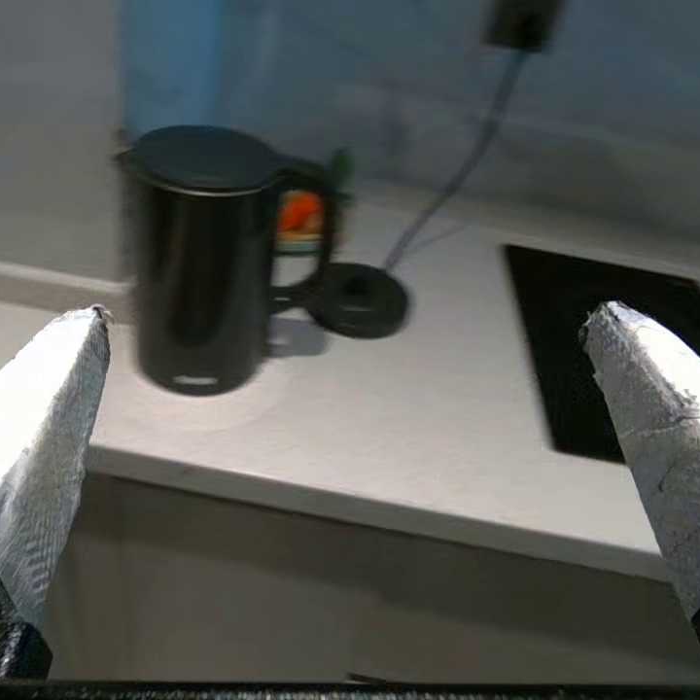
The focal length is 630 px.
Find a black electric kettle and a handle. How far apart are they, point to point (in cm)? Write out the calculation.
Black electric kettle: pixel (208, 178), depth ≈ 50.8 cm
Handle: pixel (303, 173), depth ≈ 53.4 cm
Offset across the image ≈ 7.8 cm
Depth offset = 53.4 - 50.8 = 2.6 cm
Distance = √(offset across the image² + depth offset²) = √(7.8² + 2.6²) = 8.2 cm
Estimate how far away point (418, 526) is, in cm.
57.8
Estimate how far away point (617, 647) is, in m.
0.696
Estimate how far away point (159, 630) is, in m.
0.756
